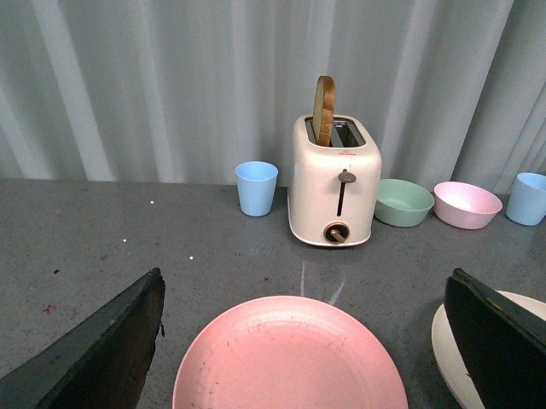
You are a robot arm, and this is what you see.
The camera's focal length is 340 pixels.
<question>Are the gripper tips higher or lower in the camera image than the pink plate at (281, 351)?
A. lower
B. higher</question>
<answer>B.</answer>
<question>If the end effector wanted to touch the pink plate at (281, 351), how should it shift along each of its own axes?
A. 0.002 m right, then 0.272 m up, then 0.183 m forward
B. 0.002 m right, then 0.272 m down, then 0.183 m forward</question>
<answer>B.</answer>
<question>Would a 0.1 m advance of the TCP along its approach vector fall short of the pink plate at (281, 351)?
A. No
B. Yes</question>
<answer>B.</answer>
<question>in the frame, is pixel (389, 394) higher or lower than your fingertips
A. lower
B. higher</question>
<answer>A.</answer>
